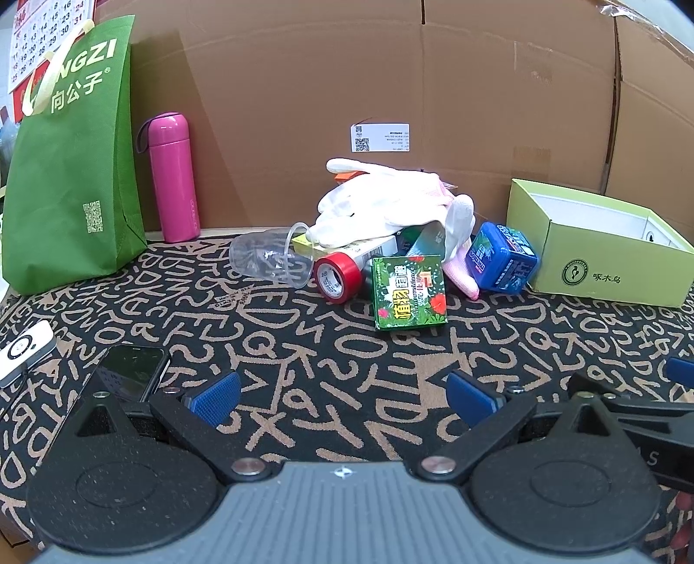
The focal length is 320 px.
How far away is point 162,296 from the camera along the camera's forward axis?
29.3 cm

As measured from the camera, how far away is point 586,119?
32.7 cm

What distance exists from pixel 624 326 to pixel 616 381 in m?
0.101

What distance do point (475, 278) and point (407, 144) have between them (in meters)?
0.213

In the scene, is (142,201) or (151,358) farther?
(142,201)

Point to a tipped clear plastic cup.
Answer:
[271,260]

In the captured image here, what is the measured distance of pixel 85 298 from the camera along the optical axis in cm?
28.4

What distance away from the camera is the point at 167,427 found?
0.235 feet

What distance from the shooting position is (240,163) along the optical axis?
0.396m

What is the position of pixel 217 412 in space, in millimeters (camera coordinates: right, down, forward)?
(-51, 39, 104)

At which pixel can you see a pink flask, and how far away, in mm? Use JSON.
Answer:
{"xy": [171, 178], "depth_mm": 357}

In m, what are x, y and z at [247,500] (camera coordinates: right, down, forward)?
(-0.021, 0.037, 0.049)

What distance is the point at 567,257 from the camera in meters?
0.272

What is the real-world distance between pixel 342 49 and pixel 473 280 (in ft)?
1.071

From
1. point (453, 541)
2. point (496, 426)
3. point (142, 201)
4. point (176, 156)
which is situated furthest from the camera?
point (142, 201)

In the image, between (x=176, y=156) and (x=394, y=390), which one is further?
(x=176, y=156)

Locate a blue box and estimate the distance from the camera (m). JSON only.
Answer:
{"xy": [501, 256], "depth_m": 0.268}

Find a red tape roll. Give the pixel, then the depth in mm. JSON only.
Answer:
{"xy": [338, 276], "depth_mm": 269}

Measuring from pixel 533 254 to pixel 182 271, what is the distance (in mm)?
383

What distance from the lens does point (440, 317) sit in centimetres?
24.9

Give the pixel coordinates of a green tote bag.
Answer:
(70, 174)

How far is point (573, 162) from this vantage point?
373 millimetres

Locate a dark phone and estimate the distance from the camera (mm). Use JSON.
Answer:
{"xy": [130, 373], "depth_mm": 197}
